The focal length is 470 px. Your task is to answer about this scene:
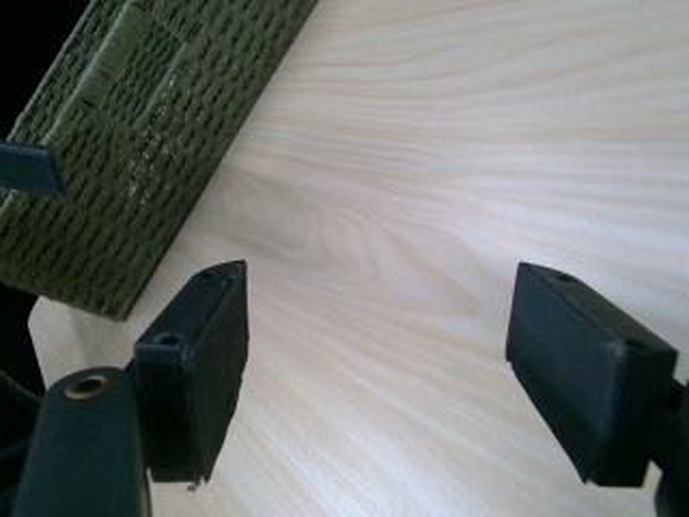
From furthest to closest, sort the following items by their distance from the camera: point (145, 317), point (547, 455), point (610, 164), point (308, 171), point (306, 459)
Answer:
point (145, 317), point (308, 171), point (306, 459), point (610, 164), point (547, 455)

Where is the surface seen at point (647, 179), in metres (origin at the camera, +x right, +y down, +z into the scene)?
(0.108, -0.028, 0.169)

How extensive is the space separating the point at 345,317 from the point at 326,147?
0.421 feet

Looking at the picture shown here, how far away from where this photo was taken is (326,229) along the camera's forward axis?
27.6cm

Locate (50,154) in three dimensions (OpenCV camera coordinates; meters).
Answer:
(-0.141, -0.050, 0.220)

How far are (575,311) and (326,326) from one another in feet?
0.57

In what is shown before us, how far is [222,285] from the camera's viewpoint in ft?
0.28

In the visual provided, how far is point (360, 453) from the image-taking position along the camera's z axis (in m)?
0.20

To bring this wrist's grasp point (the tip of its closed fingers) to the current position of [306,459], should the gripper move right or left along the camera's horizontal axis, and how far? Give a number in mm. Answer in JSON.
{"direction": "left", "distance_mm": 23}

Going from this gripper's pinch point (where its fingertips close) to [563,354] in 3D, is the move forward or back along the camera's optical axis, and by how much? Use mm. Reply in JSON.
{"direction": "back", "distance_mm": 31}

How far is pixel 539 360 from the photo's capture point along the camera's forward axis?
3.51 inches

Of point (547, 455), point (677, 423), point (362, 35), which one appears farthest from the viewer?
point (362, 35)

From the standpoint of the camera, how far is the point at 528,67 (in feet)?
0.74

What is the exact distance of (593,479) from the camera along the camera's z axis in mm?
72

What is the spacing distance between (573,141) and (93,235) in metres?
0.34

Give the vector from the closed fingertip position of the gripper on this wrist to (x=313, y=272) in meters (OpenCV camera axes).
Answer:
(-0.024, 0.001, 0.155)

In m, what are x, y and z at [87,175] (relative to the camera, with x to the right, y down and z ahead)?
(-0.196, -0.063, 0.351)

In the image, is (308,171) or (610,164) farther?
(308,171)

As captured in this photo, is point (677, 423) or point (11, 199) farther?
point (11, 199)

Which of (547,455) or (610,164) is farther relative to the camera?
(610,164)

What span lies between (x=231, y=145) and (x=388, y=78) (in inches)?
6.72

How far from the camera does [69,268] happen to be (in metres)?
0.36

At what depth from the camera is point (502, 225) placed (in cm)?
20.0

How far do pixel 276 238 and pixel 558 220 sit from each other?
17.6 cm

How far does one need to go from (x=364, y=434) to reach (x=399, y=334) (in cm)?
4.5

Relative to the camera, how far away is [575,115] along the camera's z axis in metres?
0.20

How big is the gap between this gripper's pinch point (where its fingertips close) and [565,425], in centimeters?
5.0
